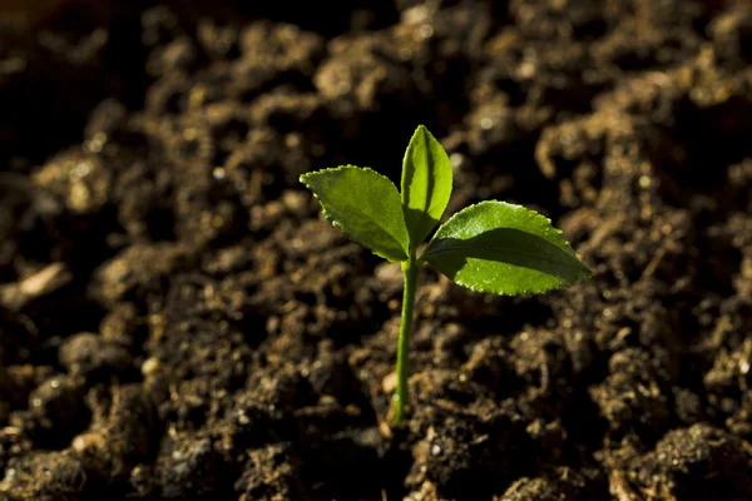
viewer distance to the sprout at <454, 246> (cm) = 20.4
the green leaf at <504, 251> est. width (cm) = 1.4
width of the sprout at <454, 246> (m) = 0.047
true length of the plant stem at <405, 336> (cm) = 2.9
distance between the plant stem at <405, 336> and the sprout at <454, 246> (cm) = 2.1
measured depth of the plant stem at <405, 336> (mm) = 217
